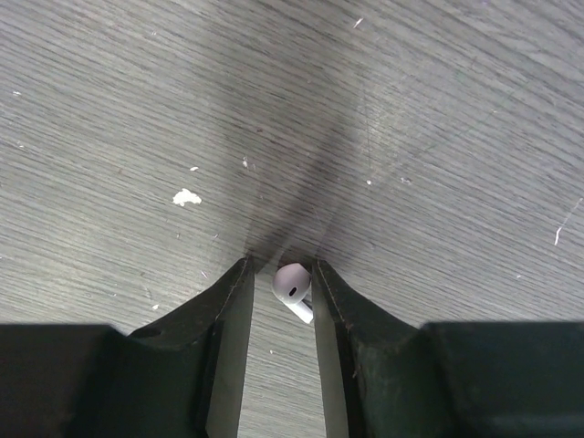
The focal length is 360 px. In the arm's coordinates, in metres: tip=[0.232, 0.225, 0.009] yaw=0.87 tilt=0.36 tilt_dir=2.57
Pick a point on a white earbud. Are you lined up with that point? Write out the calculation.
White earbud: at (292, 283)
Where the gripper would land: (281, 265)
Error right in the picture ≈ 0.005 m
Error up in the picture ≈ -0.005 m
Picture right, in the arm's axes = (cos(yaw), sin(yaw)) = (cos(0.87), sin(0.87)) = (0.645, 0.764)
Picture up, in the arm's axes = (-sin(yaw), cos(yaw)) = (-0.764, 0.645)
Move = error right × picture right + error up × picture up = 0.005 × (0.645, 0.764) + (-0.005) × (-0.764, 0.645) = (0.007, 0.001) m
Target = tip + move = (0.232, 0.225) + (0.007, 0.001) = (0.239, 0.226) m
Distance to move = √(0.007² + 0.001²) = 0.007 m
Lined up (within 0.02 m)? 0.007 < 0.02, so yes
